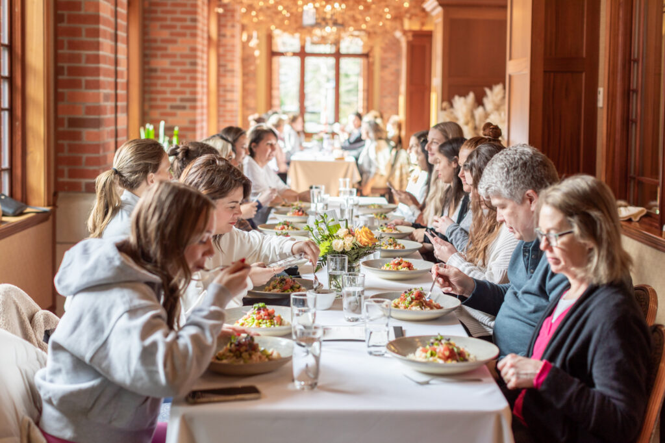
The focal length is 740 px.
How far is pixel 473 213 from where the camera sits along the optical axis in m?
3.33

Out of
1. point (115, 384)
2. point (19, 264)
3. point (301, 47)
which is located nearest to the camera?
point (115, 384)

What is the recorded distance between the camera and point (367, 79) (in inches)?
680

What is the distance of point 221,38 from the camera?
42.7ft

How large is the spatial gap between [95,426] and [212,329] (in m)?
0.38

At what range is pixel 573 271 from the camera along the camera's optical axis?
1821 millimetres

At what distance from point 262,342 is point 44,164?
3.06 m

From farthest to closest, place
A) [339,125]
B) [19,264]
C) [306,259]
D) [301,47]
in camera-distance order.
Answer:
[301,47]
[339,125]
[19,264]
[306,259]

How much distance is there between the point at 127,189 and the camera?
128 inches

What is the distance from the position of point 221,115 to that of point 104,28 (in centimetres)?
782

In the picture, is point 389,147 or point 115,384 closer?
point 115,384

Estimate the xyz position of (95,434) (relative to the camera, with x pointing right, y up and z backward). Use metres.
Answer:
(-0.56, -0.50, -1.73)

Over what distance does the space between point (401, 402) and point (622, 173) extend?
3511 mm

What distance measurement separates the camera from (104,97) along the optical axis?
4777mm

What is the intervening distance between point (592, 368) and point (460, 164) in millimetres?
2252

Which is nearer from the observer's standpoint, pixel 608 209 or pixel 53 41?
pixel 608 209

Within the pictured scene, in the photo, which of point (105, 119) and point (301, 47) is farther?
point (301, 47)

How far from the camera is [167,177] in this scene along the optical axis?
3.45 meters

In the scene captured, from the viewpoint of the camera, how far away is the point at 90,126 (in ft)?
15.5

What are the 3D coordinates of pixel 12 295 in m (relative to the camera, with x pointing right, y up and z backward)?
(-0.93, -0.22, -2.13)

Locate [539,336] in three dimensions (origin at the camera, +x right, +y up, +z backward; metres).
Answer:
(0.57, -0.32, -2.03)

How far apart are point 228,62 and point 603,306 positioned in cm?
1171

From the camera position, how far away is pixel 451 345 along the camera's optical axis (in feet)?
6.12
